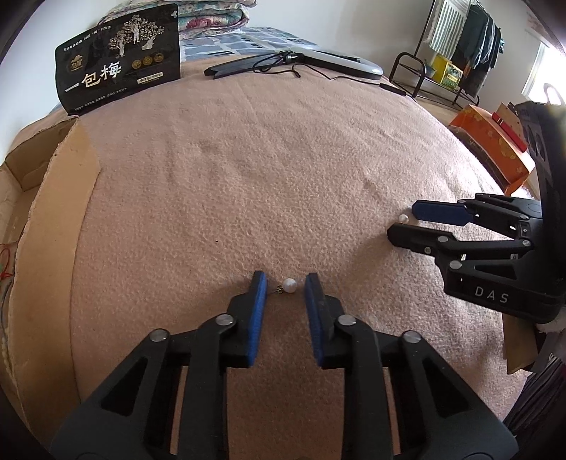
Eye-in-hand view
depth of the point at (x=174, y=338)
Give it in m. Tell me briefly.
Somewhere near 0.069 meters.
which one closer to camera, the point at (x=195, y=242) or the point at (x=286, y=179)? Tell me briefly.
It's the point at (x=195, y=242).
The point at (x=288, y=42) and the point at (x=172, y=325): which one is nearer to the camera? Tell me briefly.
The point at (x=172, y=325) is closer.
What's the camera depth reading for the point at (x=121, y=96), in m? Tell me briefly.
0.242 meters, roughly.
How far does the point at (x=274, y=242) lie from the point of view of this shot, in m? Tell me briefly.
I'd say 0.135 meters.
